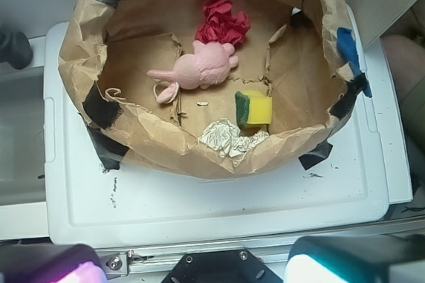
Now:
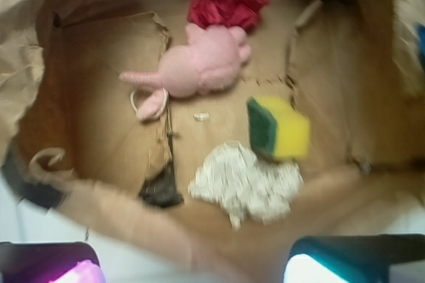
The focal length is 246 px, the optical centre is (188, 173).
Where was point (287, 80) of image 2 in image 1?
[265, 80]
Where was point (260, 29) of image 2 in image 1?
[246, 46]
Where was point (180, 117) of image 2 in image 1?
[187, 104]
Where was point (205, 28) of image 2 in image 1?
[206, 43]
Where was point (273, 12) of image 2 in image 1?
[256, 35]
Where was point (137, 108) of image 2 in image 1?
[158, 95]
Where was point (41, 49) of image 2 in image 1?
[105, 46]
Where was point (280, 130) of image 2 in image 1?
[251, 103]
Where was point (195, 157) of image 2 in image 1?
[197, 131]
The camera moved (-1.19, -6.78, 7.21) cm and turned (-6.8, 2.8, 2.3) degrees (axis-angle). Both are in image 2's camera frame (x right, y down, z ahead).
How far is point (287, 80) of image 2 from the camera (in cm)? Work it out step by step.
Same point in image 1: (265, 80)
Lens distortion: small
With the camera's turn undone = (265, 80) rotated by (6.8, -2.8, -2.3) degrees = (251, 44)
Disparity in x = 251 - 287 = -36 px
Pixels from centre = 251 - 188 = 63 px
Depth = (focal length * move right - pixels from centre * move ahead) / disparity = (246 * (-1.19) - 63 * 7.21) / (-36) = (-292.74 - 454.23) / (-36) = -746.97 / (-36) = 20.7 cm
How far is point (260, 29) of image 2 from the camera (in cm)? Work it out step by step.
Same point in image 1: (246, 46)
Lens distortion: too large to triangulate
Estimated depth: about 20.7 cm
